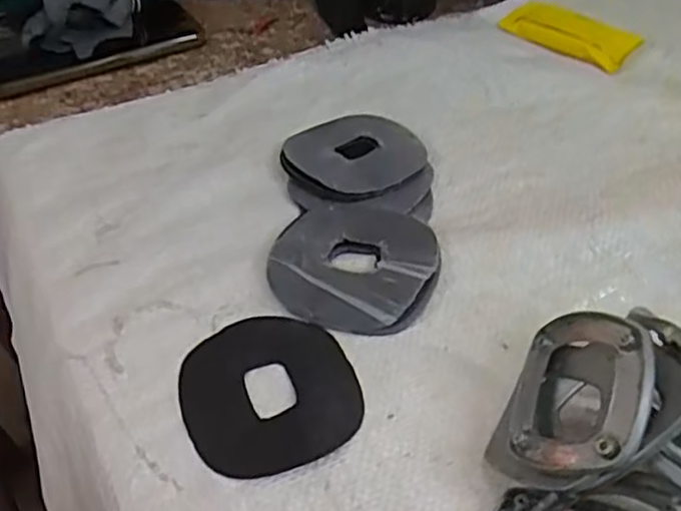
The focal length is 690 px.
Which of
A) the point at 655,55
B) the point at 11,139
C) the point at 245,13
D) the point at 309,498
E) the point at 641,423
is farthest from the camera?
the point at 245,13

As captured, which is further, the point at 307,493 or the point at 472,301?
the point at 472,301

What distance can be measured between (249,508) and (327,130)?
0.844 ft

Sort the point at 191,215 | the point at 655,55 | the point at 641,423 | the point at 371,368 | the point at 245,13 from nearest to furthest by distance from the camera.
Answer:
the point at 641,423
the point at 371,368
the point at 191,215
the point at 655,55
the point at 245,13

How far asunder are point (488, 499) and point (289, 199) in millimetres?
203

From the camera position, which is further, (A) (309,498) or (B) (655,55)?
(B) (655,55)

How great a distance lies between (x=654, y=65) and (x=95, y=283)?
419 millimetres

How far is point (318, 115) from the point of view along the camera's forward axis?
1.542 feet

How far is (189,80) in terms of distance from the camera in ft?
1.706

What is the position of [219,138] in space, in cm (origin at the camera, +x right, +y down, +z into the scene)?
(-8.0, -7.7, 45.7)

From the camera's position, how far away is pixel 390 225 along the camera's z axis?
37.6 cm

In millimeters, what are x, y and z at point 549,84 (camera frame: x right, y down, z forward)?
(149, -122, 494)

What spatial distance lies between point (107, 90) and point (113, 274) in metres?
0.197

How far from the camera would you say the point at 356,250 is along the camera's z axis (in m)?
0.367

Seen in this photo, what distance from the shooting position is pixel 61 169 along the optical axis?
42.2 cm

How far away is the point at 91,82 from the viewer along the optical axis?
511 millimetres

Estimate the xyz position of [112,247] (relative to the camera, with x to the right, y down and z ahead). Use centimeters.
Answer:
(-12.4, -0.4, 37.8)

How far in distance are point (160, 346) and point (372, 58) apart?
29.4 centimetres

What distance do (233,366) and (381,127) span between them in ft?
0.660

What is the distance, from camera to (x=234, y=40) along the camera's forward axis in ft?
1.857

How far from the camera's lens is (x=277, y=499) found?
0.901 feet

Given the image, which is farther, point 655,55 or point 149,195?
point 655,55

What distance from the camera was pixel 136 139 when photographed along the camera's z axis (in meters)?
0.449
